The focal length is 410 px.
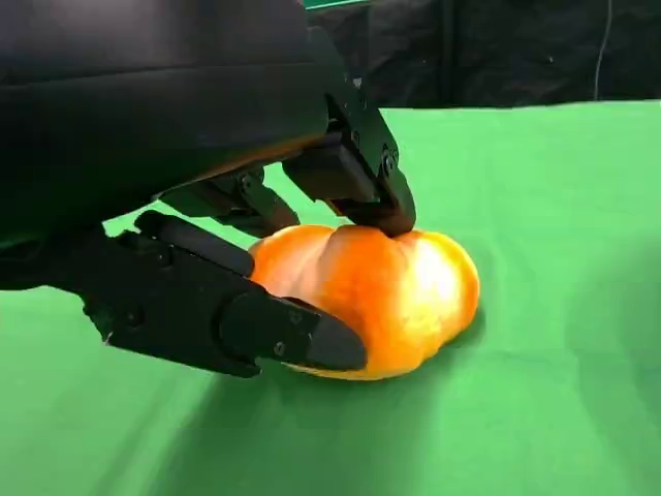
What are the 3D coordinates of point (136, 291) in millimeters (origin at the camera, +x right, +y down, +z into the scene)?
(-39, 8, 80)

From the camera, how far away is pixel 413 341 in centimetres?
13.9

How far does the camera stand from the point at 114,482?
13.9 cm

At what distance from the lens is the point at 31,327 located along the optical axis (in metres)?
0.219

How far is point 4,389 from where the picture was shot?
0.603 feet

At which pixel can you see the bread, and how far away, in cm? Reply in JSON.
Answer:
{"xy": [399, 295], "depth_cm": 13.3}

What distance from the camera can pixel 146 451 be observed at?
0.483 feet

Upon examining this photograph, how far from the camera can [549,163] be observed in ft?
0.970

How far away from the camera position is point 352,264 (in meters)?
0.131

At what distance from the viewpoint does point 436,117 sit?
412mm

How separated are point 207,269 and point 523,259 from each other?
0.173 meters

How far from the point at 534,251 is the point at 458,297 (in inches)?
3.31

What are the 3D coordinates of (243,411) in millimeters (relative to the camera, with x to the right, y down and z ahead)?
(-36, 63, 156)

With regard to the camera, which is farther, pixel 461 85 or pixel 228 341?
pixel 461 85

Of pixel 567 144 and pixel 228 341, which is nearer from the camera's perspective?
pixel 228 341

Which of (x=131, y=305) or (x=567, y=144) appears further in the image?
(x=567, y=144)

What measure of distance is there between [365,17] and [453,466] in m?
0.733

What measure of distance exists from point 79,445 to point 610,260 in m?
0.248
